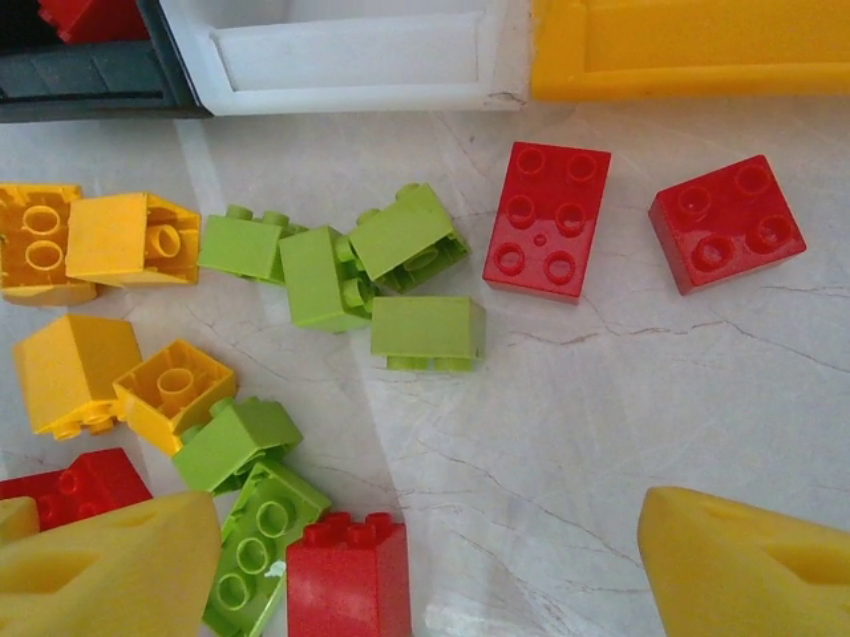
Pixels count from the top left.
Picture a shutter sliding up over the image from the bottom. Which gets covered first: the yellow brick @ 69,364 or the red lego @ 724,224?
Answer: The yellow brick
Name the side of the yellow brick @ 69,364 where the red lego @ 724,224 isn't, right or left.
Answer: Left
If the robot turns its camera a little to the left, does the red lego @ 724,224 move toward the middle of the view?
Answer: No
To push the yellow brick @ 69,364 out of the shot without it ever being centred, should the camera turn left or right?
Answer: Right
